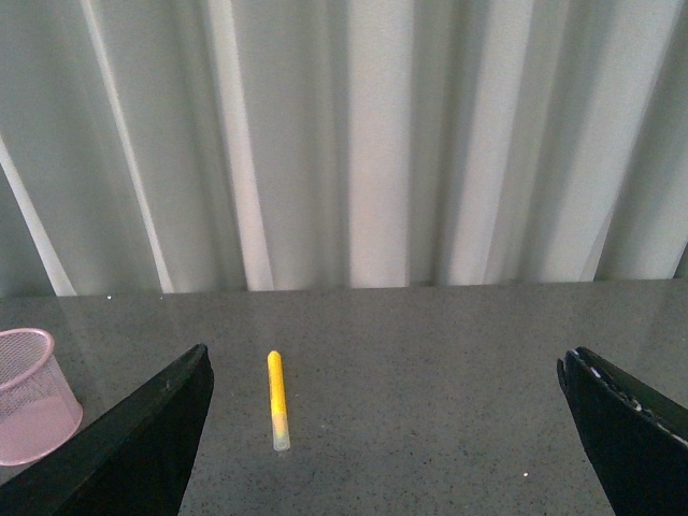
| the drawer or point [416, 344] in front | Not in the image. |
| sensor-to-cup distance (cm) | 38 |
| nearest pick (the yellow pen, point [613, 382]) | point [613, 382] |
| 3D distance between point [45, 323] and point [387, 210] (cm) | 51 |
